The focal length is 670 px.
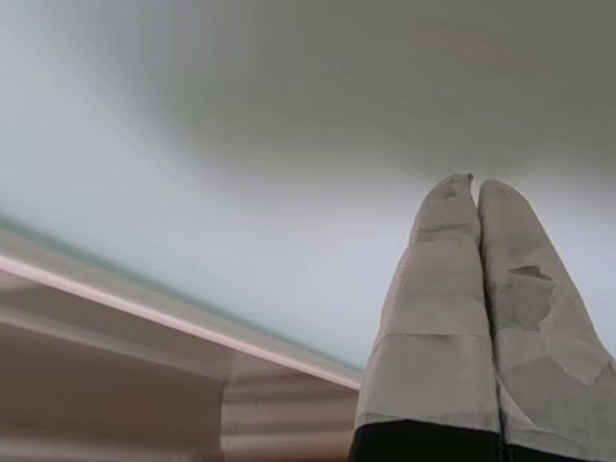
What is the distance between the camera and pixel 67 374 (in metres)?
0.722

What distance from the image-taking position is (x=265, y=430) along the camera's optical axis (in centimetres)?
91.5

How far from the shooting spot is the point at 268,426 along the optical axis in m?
0.915

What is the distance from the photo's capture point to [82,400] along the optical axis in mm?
734

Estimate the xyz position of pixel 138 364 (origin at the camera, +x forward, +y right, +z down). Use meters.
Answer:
(0.817, -0.192, 0.155)

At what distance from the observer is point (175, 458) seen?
33.71 inches

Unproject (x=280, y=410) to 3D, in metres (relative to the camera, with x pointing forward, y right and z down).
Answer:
(0.913, -0.032, 0.239)

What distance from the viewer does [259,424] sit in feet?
3.022

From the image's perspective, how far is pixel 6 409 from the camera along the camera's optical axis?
0.655 meters

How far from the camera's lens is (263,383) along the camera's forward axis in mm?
937

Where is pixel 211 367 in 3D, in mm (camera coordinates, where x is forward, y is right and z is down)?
(919, -123, 180)

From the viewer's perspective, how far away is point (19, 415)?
66.5 cm
